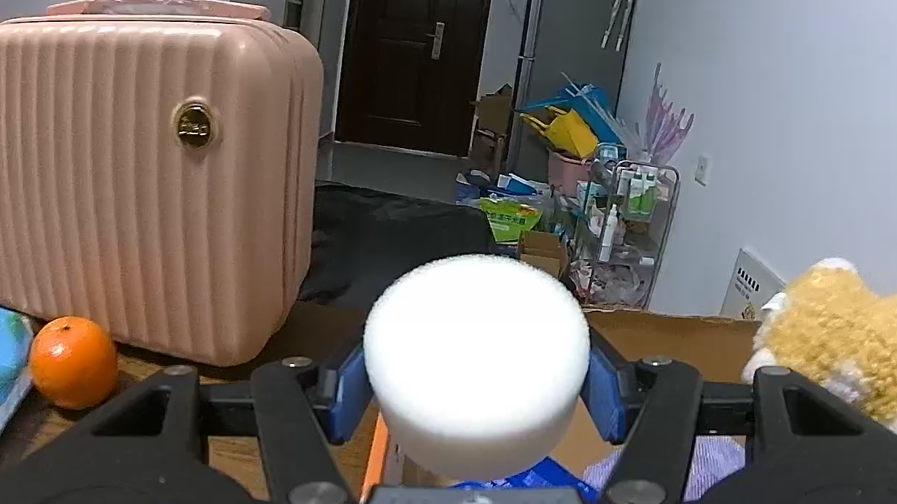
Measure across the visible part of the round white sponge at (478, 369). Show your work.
Actual size: about 5.1 cm
Edge pixels: (370, 384), (590, 354)
Apparent size = sqrt((590 - 370)^2 + (384 - 354)^2) = 222 px
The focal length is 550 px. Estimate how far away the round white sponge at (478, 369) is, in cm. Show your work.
Distance from the camera = focal length * actual size / apparent size = 550 * 5.1 / 222 = 12.6 cm
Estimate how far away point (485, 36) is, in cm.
444.1
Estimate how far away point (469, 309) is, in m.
0.13
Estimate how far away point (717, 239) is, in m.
1.53
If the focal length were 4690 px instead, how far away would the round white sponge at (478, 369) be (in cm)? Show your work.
Distance from the camera = focal length * actual size / apparent size = 4690 * 5.1 / 222 = 107.7 cm
